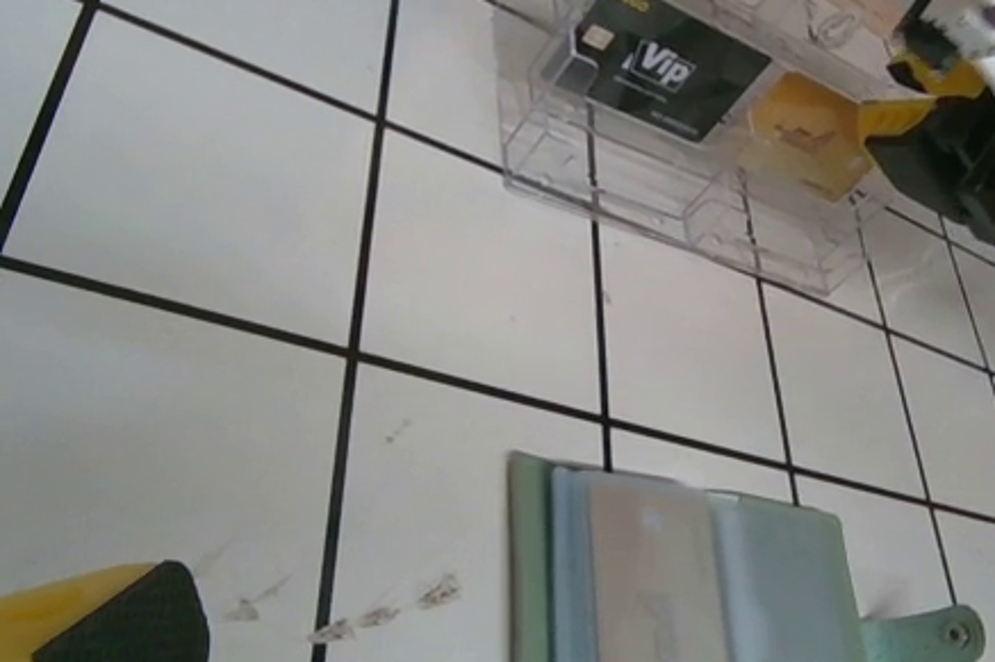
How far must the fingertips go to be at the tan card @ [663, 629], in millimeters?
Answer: 217
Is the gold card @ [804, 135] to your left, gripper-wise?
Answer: no
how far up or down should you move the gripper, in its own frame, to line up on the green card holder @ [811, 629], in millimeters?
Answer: down: 197
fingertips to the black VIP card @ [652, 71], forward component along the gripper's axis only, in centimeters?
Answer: 31.3
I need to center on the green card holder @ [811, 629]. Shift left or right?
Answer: right
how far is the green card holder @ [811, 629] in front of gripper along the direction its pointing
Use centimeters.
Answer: 17.7
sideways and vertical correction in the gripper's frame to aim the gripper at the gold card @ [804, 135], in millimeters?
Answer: right: 83; down: 57
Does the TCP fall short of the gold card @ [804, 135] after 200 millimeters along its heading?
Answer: yes
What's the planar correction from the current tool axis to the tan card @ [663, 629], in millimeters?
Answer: right: 11; down: 161
